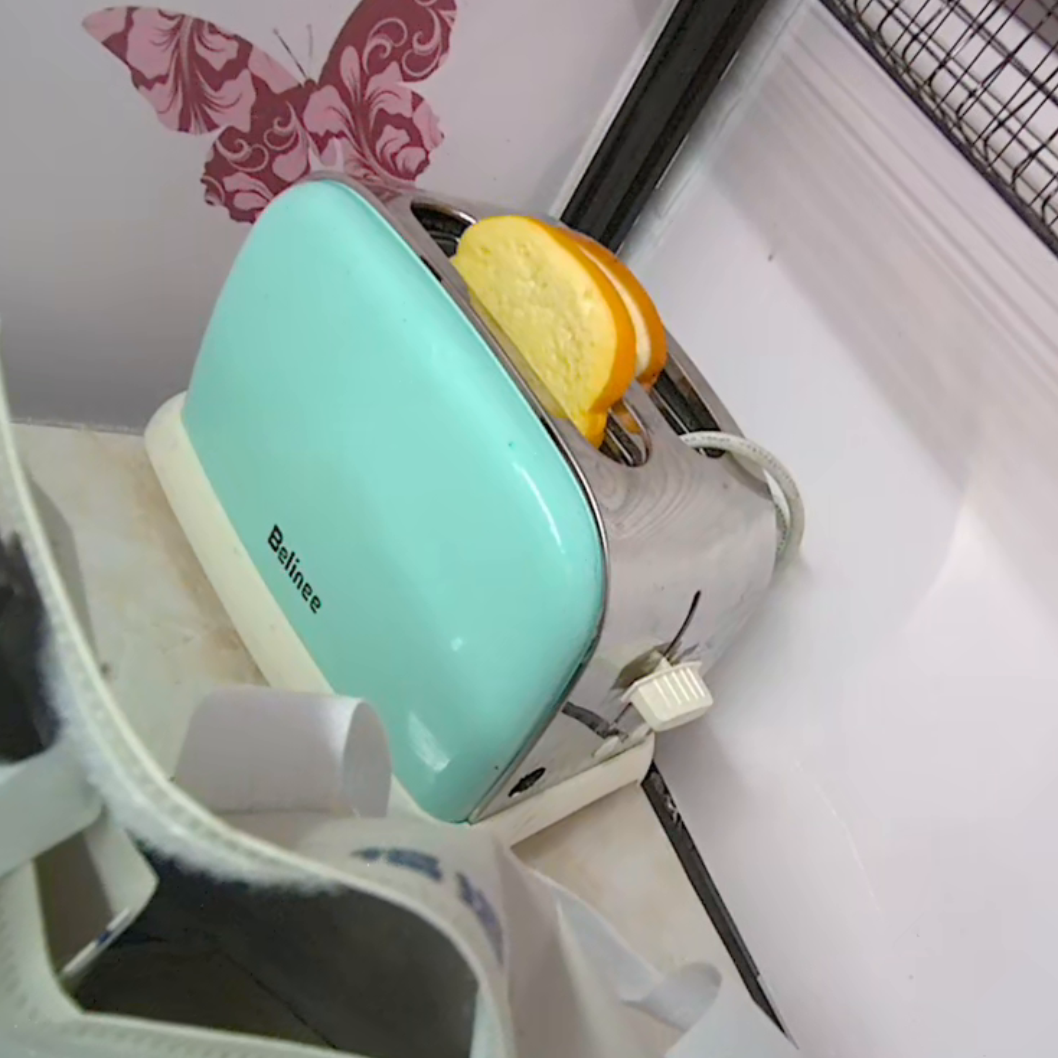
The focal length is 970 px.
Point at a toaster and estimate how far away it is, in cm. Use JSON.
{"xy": [496, 575], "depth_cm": 36.5}
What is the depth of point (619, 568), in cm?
36.2
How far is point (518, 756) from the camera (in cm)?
40.0
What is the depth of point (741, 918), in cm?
57.0
